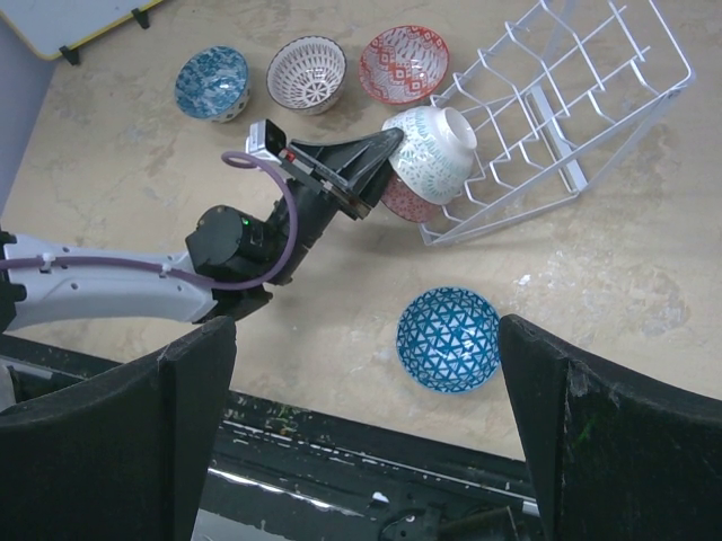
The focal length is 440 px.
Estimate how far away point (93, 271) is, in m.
0.355
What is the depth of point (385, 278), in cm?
57.2
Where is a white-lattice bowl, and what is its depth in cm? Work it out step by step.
Position in the image: (307, 72)
Edge pixels: (294, 110), (319, 36)
Apparent size = sqrt((319 - 294)^2 + (110 - 36)^2) = 78 px
Physical size ≈ 10.5 cm
Distance from the camera = focal length * physical size / apparent size = 440 * 10.5 / 78 = 59.2 cm
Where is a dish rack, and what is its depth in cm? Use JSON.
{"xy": [575, 83], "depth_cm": 57.2}
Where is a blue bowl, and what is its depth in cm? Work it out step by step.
Position in the image: (447, 333)
Edge pixels: (448, 287), (448, 392)
Apparent size = 392 - 287 = 105 px
Physical size ≈ 11.5 cm
Distance from the camera = focal length * physical size / apparent size = 440 * 11.5 / 105 = 48.2 cm
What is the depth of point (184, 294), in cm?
41.3
